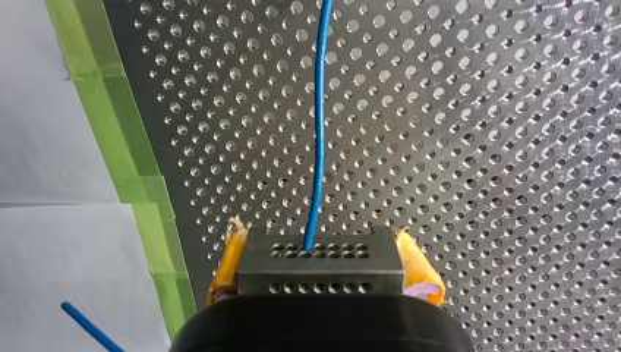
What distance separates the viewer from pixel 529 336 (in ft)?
1.41

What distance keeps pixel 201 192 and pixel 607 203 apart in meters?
0.35

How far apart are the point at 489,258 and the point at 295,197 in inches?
7.29

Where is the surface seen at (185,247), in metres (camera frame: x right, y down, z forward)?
(-0.127, 0.059, 0.441)

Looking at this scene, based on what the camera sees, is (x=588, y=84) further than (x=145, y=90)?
No

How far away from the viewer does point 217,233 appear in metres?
0.43

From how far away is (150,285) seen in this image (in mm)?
469

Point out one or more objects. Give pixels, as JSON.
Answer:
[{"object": "connector", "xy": [320, 267]}, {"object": "blue cable", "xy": [318, 147]}]

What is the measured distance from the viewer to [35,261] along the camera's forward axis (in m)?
0.49

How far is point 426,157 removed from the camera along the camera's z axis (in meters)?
0.37

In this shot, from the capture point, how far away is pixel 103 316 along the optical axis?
19.94 inches

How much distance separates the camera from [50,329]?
1.768 ft

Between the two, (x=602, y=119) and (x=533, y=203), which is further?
(x=533, y=203)

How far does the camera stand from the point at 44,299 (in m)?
0.51

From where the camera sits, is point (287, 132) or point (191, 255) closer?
point (287, 132)

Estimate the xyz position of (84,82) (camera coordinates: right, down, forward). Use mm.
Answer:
(-198, -91, 384)

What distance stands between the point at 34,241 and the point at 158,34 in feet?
0.90

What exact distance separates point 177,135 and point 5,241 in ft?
0.82
